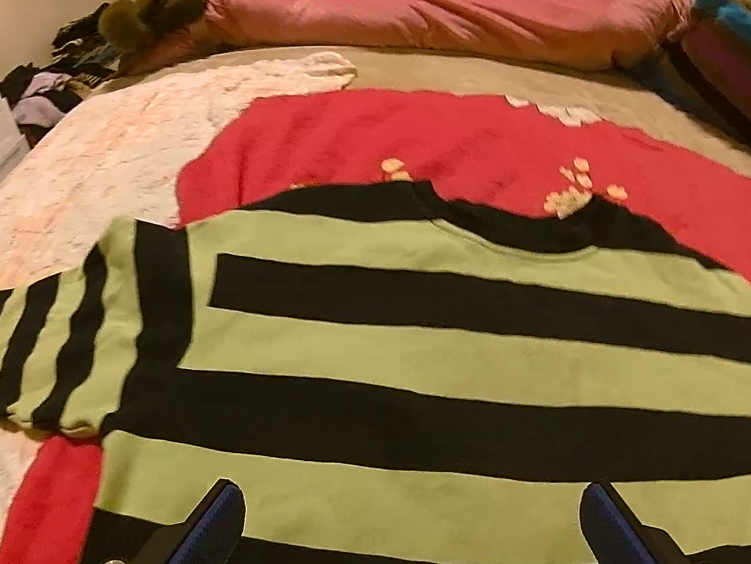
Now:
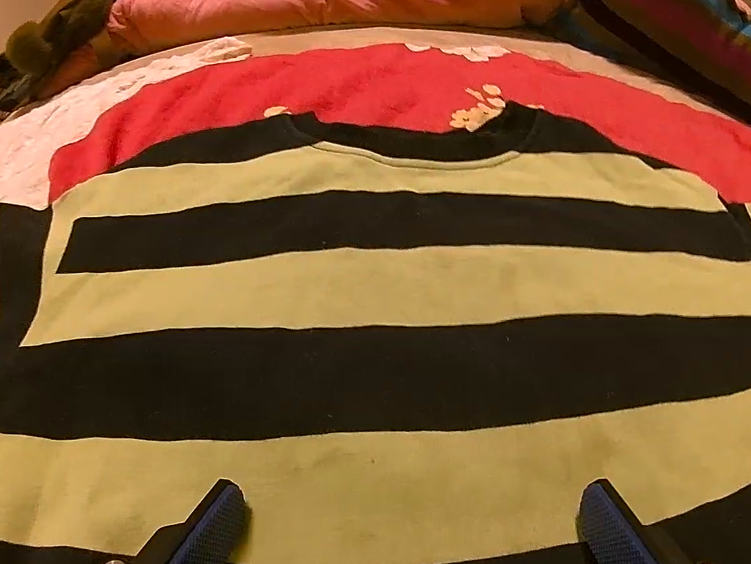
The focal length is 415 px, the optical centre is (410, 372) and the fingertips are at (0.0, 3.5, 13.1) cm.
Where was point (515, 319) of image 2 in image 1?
[574, 406]
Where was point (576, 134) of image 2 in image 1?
[647, 233]
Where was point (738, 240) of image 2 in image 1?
out of view
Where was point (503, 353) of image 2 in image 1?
[561, 431]
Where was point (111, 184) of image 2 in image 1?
[249, 223]
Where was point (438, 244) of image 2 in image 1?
[526, 334]
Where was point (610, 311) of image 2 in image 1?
[642, 406]
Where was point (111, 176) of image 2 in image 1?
[248, 214]
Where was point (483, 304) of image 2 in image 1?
[553, 391]
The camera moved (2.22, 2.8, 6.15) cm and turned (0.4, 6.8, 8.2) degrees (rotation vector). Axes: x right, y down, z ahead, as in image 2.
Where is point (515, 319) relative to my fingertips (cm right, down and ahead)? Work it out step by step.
In image 1: (574, 406)
Lens distortion: small
Corrected for the turn = (574, 406) rotated by (-0.4, -6.8, -8.2) degrees = (523, 388)
Shift in y = 388 - 319 = 69 px
Pixels from centre = 388 - 372 = 16 px
Depth = (focal length * move down - pixels from centre * move ahead) / shift = (415 * 2.8 - 16 * 6.15) / 69 = (1162 - 98.4) / 69 = 1063.6 / 69 = 15.4 cm
Right of the camera = (x - centre x) * depth / focal length = (515 - 410) * 15.4 / 415 = 3.9 cm
Down from the camera = (y - centre y) * depth / focal length = (319 - 372) * 15.4 / 415 = -2.0 cm
From the fingertips = (right, down, depth) - fingertips = (3.9, -2.0, 15.4) - (0.0, 3.5, 13.1) = (3.9, -5.5, 2.3) cm
Would the fingertips close on that exact spot? no
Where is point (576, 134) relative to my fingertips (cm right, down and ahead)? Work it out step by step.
In image 1: (647, 233)
Lens distortion: too large to triangulate
Depth ≈ 21.7 cm
Right of the camera ≈ 10.6 cm
Down from the camera ≈ -15.2 cm
From the fingertips = (right, down, depth) - fingertips = (10.6, -15.2, 21.7) - (0.0, 3.5, 13.1) = (10.6, -18.7, 8.6) cm
Would the fingertips close on that exact spot? no
